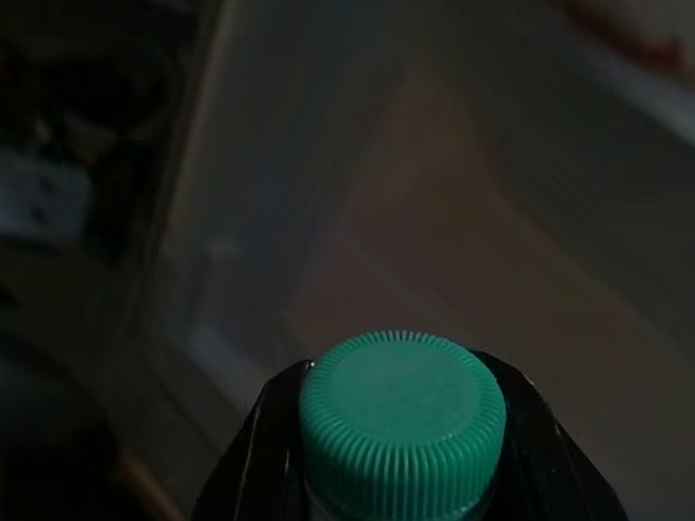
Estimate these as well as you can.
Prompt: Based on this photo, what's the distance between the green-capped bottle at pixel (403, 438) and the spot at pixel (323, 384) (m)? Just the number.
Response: 0.014

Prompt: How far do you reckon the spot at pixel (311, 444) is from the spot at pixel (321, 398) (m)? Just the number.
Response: 0.006

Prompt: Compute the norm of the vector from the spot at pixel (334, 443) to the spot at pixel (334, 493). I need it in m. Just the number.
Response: 0.007

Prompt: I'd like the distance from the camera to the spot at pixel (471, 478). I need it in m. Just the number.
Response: 0.069

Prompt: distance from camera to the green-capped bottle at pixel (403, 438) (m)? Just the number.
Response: 0.069

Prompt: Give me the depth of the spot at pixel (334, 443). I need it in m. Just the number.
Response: 0.069

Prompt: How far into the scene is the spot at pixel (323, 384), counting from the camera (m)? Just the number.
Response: 0.077

